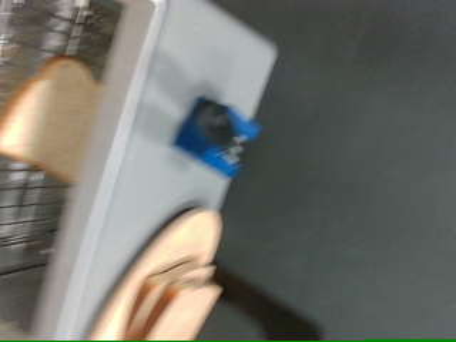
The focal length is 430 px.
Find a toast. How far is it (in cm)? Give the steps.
Location: (50, 114)
Edge pixels: (31, 164), (76, 59)
Apparent size = √((76 - 31)² + (164 - 59)²) = 114 px
Real size ≈ 9.7 cm
Depth = focal length · real size / apparent size = 430 · 9.7 / 114 = 36.6 cm
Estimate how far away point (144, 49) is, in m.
0.293
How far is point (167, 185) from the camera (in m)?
0.377
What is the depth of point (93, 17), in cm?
44.7
